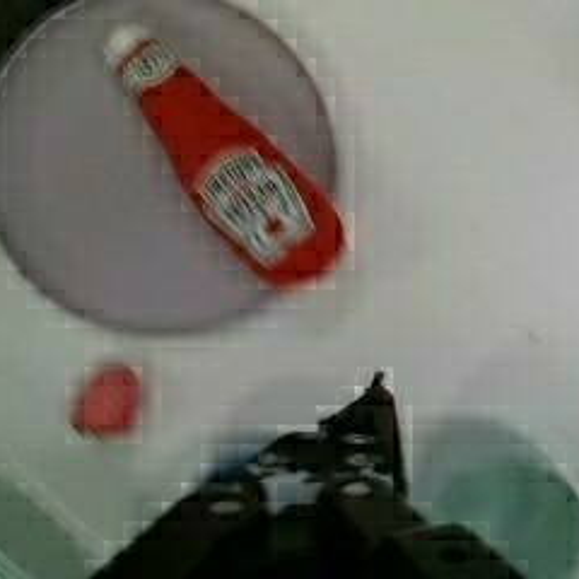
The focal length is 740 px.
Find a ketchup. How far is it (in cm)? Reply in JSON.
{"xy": [225, 182], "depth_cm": 49.7}
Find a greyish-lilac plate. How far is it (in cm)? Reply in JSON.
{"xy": [61, 206], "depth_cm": 52.9}
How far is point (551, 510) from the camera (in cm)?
53.9
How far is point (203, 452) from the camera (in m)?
0.55
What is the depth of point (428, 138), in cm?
54.9
